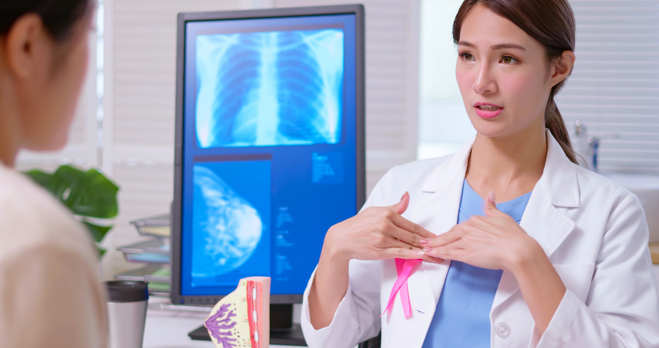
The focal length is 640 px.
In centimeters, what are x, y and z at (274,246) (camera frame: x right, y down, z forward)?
(-14, 19, 164)

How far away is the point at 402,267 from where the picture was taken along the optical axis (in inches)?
52.5

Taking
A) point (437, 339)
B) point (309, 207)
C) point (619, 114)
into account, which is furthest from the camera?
point (619, 114)

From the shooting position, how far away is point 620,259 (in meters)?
1.23

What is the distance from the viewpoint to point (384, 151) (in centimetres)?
264

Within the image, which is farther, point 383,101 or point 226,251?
point 383,101

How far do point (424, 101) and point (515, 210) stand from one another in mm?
1365

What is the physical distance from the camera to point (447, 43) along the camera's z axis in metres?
2.61

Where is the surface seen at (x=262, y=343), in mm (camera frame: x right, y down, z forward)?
(-140, 355, 1325)

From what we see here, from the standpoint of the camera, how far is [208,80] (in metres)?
1.69

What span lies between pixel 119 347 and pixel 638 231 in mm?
1131

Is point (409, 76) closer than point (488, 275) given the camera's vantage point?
No

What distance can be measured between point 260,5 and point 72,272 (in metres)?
2.42

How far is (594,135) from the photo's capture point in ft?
7.90

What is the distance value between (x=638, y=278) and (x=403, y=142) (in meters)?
1.49

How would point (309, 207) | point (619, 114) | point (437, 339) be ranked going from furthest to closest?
1. point (619, 114)
2. point (309, 207)
3. point (437, 339)

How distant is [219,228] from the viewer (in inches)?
65.1

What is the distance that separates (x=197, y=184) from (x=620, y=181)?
1.53 metres

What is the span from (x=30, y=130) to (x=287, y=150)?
1118 millimetres

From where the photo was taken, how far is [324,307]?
137cm

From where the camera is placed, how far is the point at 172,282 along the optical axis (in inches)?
65.1

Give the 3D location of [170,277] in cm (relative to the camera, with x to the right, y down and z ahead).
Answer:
(-42, 27, 167)

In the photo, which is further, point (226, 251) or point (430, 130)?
point (430, 130)
